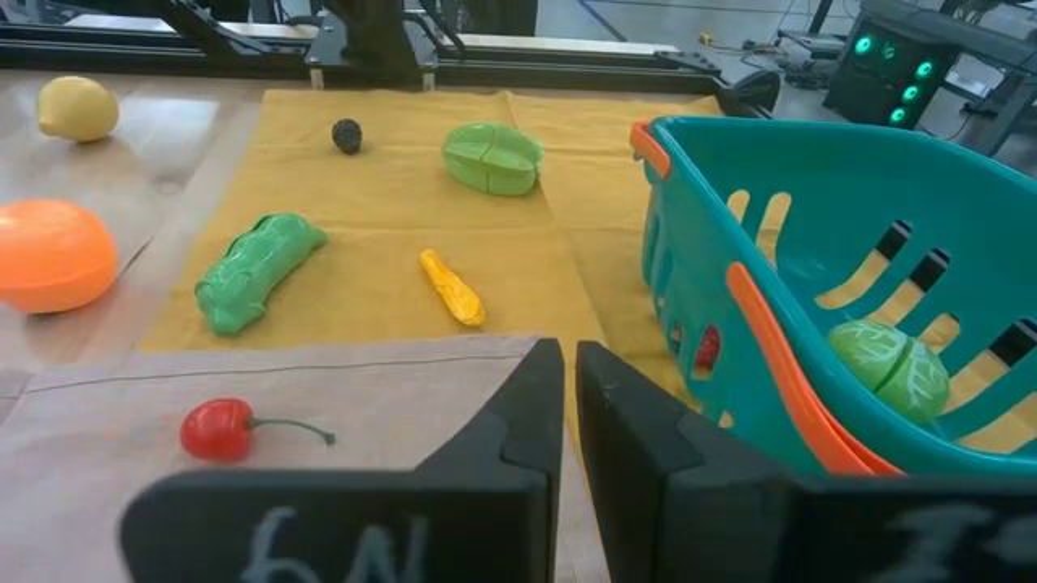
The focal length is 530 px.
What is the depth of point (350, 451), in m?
0.21
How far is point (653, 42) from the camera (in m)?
3.43
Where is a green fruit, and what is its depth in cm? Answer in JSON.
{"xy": [891, 361], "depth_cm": 22.9}
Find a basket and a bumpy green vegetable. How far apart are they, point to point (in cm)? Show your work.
Basket: at (869, 177), depth: about 29.2 cm
Bumpy green vegetable: at (268, 251), depth: about 27.4 cm
Gap in the image plane: about 32.9 cm
Depth gap = 29.2 - 27.4 = 1.8 cm
Total distance = sqrt(gap in the image plane^2 + depth gap^2) = sqrt(32.9^2 + 1.8^2) = 32.9 cm
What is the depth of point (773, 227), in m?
0.36
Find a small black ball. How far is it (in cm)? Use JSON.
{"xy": [347, 135], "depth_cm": 39.9}
